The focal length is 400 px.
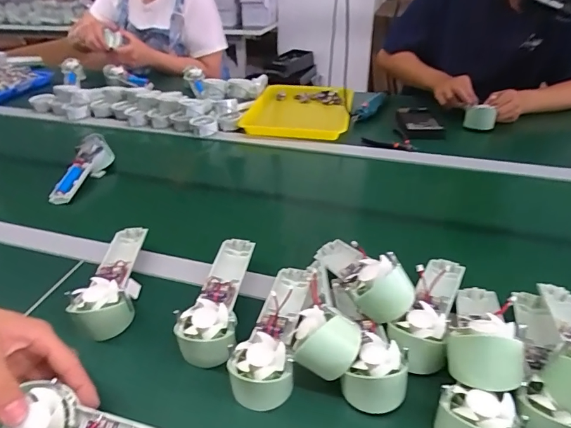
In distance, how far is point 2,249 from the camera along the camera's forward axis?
603 millimetres

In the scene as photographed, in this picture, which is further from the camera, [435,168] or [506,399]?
[435,168]

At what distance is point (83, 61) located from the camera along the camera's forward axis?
140.7 centimetres

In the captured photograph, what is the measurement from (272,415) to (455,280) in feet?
1.193

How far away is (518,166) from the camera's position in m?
0.757

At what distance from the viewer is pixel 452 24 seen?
94.8 centimetres

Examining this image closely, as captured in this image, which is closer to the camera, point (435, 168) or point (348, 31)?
point (435, 168)

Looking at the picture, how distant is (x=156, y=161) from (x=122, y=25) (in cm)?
74.8

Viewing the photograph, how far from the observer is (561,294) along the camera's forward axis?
0.456 meters

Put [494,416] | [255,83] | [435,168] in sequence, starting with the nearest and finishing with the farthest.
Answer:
[494,416] → [435,168] → [255,83]

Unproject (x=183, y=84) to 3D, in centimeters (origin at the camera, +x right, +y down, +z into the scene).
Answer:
(-32.1, -40.8, 126.1)

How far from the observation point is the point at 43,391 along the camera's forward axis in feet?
1.122

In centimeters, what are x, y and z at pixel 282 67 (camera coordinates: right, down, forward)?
(-1.6, -72.0, 196.6)

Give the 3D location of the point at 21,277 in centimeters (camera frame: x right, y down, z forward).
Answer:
(-37.3, 9.0, 56.5)

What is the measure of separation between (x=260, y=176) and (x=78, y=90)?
1.916 ft

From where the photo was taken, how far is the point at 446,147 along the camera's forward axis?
87.6cm

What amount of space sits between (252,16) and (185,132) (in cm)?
145.6

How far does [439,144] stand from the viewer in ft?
2.872

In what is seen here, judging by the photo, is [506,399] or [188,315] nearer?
[506,399]

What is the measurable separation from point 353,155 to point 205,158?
38.2cm

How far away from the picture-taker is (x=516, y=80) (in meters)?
1.100

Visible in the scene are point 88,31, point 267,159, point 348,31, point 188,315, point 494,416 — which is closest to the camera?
point 494,416

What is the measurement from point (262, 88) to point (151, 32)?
612 millimetres
